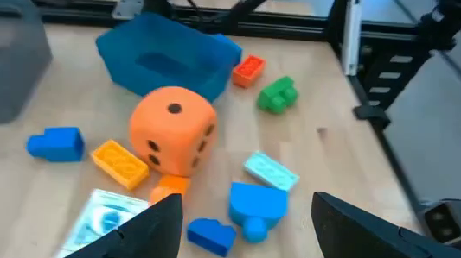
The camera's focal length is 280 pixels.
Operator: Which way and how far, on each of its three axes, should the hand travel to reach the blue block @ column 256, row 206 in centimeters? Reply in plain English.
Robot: To get to the blue block @ column 256, row 206: 2.9 cm to the right, 10.3 cm down and 16.9 cm forward.
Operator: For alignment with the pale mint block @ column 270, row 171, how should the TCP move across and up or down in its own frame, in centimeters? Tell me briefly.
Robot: Go 5.4 cm to the right and 8.9 cm down.
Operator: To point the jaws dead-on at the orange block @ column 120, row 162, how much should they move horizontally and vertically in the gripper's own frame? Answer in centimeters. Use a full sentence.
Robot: It's 12.9 cm to the left and 7.0 cm down in the gripper's frame.
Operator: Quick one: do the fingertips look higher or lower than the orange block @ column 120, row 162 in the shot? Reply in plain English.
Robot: In the shot, the fingertips appear lower than the orange block @ column 120, row 162.
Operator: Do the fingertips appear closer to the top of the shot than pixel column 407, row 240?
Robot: Yes.
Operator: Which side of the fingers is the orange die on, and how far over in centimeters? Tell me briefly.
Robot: Just about 6.0 cm to the left.
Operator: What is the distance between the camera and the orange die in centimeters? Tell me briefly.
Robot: The camera is 29.4 cm from the orange die.
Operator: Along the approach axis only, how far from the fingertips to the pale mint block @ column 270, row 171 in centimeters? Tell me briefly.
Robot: The pale mint block @ column 270, row 171 is 23.3 cm ahead.
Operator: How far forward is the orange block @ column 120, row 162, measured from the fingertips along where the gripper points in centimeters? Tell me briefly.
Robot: Around 21.3 cm to go.
